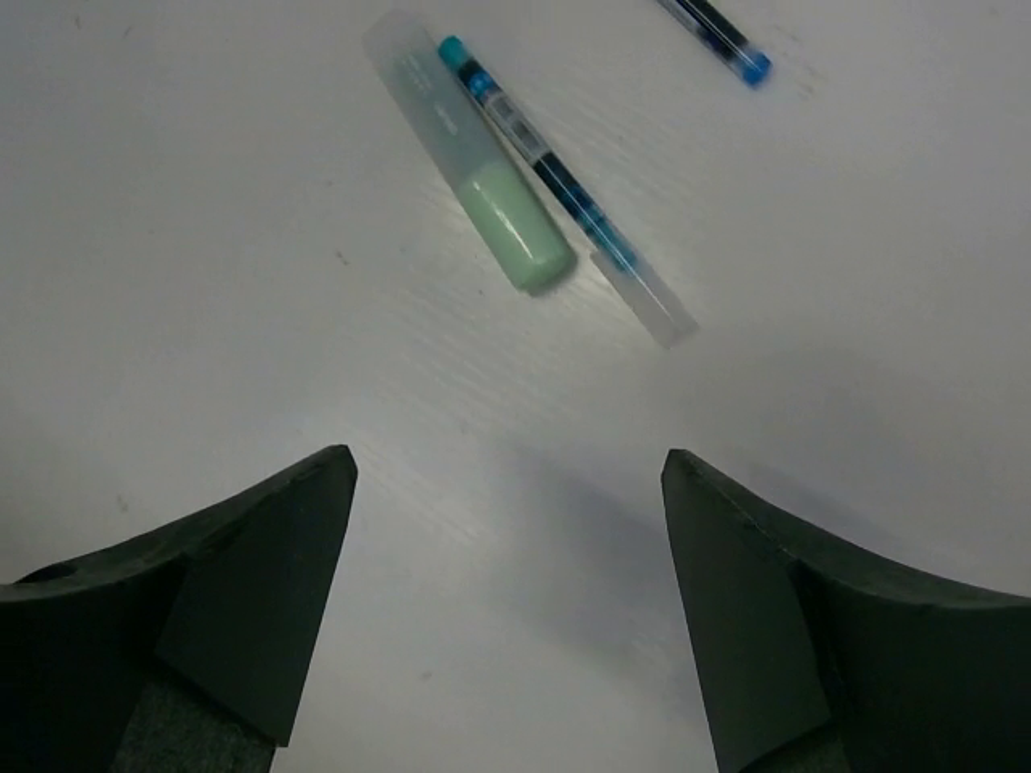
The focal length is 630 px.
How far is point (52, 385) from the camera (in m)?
0.297
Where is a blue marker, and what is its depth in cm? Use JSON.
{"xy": [656, 306], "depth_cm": 23.1}
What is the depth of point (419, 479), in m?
0.257
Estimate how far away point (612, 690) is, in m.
0.245
